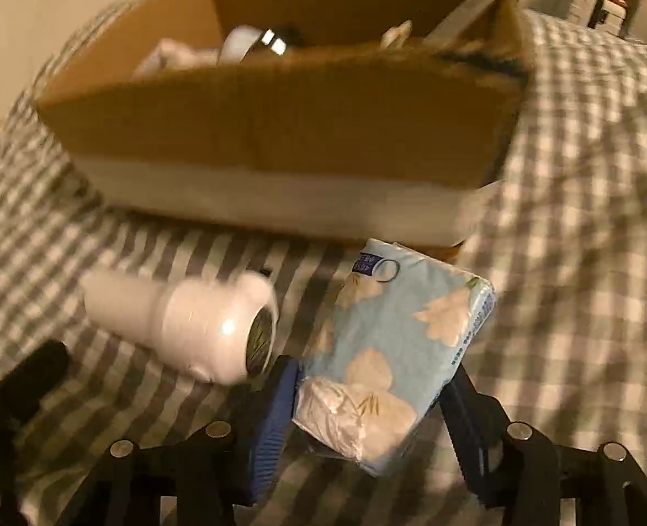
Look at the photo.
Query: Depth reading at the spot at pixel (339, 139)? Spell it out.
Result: Nine centimetres.
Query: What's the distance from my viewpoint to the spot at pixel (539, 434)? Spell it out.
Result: Six centimetres.
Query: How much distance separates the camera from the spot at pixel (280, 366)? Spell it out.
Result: Eleven centimetres.
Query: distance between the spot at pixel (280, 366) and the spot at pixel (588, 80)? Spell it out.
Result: Twenty-eight centimetres.
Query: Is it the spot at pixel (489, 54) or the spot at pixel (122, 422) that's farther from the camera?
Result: The spot at pixel (122, 422).
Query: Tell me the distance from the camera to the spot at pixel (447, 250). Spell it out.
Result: Fifteen centimetres.
